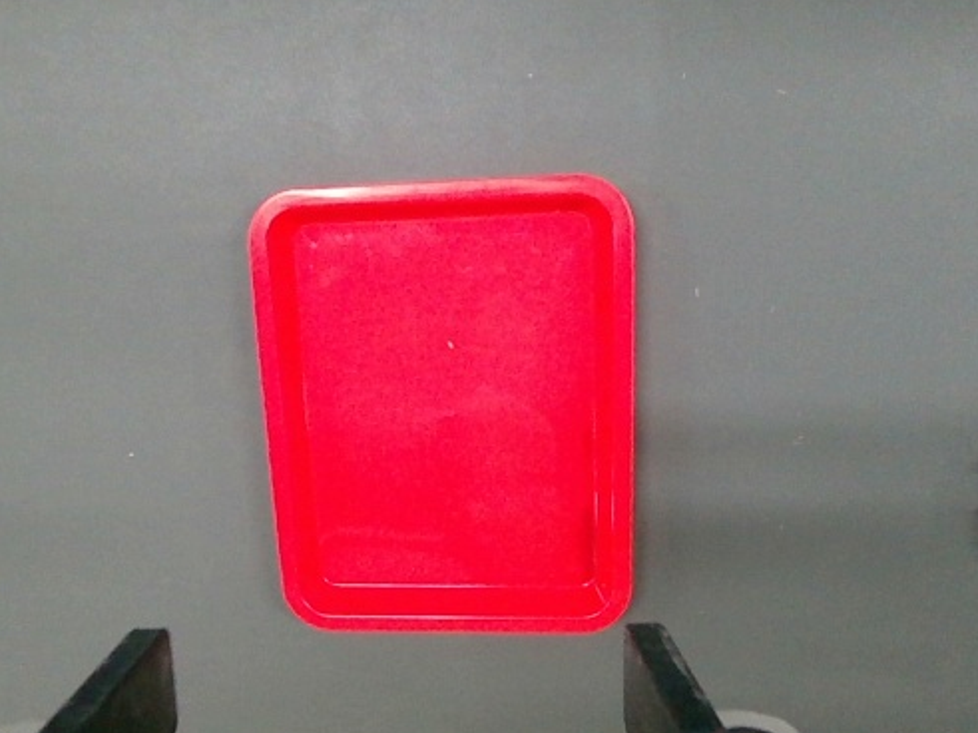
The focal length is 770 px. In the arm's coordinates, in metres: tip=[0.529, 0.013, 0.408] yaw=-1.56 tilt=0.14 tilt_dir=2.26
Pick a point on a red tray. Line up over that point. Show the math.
Red tray: pixel (447, 325)
Where the gripper would land: (498, 369)
Error right in the picture ≈ -0.038 m
Error up in the picture ≈ 0.033 m
Picture right, in the arm's axes = (cos(yaw), sin(yaw)) = (cos(-1.56), sin(-1.56)) = (0.011, -1.000)
Picture up, in the arm's axes = (-sin(yaw), cos(yaw)) = (1.000, 0.011)
Move = error right * picture right + error up * picture up = -0.038 * (0.011, -1.000) + 0.033 * (1.000, 0.011) = (0.033, 0.038) m
New position = tip + move = (0.529, 0.013) + (0.033, 0.038) = (0.562, 0.051) m
Distance to move = sqrt(0.033^2 + 0.038^2) = 0.050 m
Lined up to begin with (within 0.02 m)? 0.050 >= 0.02, so no
